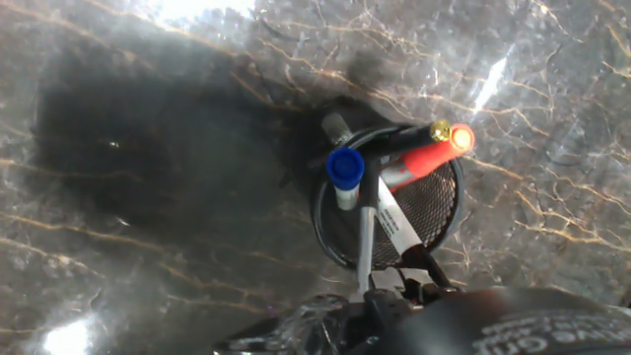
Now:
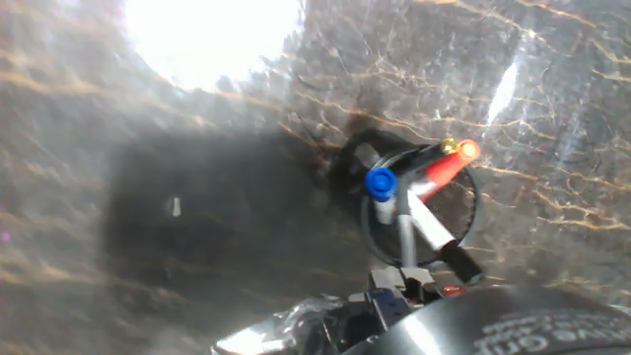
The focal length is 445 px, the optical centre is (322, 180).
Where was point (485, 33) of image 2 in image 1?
[491, 0]
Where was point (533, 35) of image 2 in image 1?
[545, 10]
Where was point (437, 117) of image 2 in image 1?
[422, 93]
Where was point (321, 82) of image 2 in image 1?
[291, 30]
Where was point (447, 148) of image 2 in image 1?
[436, 133]
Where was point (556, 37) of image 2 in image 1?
[570, 17]
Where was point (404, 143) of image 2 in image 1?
[381, 119]
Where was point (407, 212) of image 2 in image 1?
[373, 203]
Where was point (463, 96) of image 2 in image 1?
[457, 71]
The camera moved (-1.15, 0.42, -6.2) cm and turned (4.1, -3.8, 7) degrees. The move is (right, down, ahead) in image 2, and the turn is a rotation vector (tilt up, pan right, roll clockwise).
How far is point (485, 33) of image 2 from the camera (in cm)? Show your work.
In image 1: (491, 0)
Lens distortion: small
Without the rotation = (491, 0) rotated by (-4.1, 3.8, -7) degrees = (499, 11)
Parallax in y = 11 - 33 = -22 px
Pixels from centre = 11 - 180 = -169 px
Depth = (focal length · move down - pixels from centre · move ahead) / parallax = (445 · 0.42 - (-169) · (-6.2)) / (-22) = (186.9 - 1047.8) / (-22) = -860.9 / (-22) = 39.1 cm
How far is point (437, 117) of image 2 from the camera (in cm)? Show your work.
In image 1: (422, 93)
Lens distortion: small
Without the rotation = (422, 93) rotated by (-4.1, 3.8, -7) degrees = (442, 111)
Parallax in y = 111 - 117 = -6 px, too small to triangulate
Depth ≈ 39.6 cm
